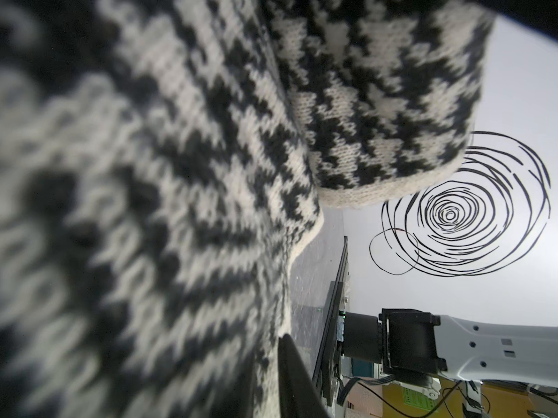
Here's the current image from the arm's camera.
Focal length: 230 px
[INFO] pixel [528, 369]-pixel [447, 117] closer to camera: pixel [447, 117]
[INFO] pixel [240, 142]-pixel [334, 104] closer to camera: pixel [240, 142]
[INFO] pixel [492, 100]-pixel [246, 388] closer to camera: pixel [246, 388]
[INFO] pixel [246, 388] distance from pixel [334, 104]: 3.9 in
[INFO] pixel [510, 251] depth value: 21.8 in
